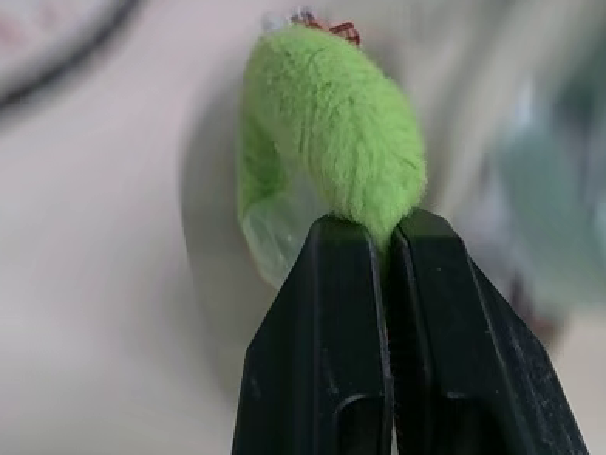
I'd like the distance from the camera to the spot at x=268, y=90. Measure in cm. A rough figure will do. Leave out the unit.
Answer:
10
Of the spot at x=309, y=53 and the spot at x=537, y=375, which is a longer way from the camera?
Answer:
spot at x=309, y=53
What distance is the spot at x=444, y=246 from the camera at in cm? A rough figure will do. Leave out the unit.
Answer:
8
